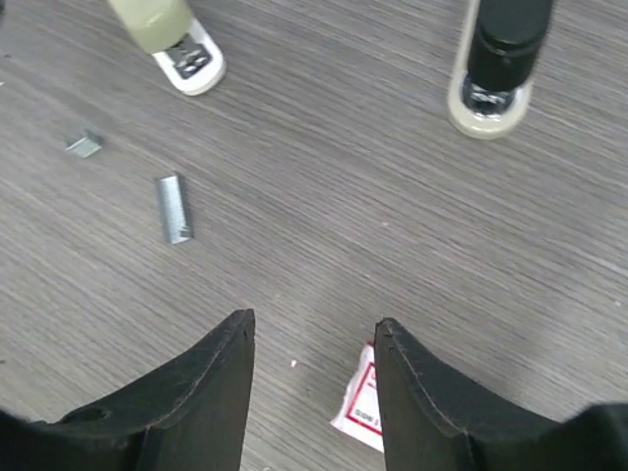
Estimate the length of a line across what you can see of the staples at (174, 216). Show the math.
True size: about 3.7 cm
Edges: (168, 175), (179, 243)
Size in the image = sqrt((179 - 168)^2 + (243 - 175)^2) = 69 px
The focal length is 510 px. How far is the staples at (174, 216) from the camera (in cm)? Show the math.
Depth = focal length * true size / size in the image = 510 * 3.7 / 69 = 27.3 cm
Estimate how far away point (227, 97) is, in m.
0.264
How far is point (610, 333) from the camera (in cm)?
21.4
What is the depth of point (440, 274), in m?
0.231
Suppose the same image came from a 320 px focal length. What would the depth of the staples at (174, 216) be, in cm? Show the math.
Depth = focal length * true size / size in the image = 320 * 3.7 / 69 = 17.2 cm
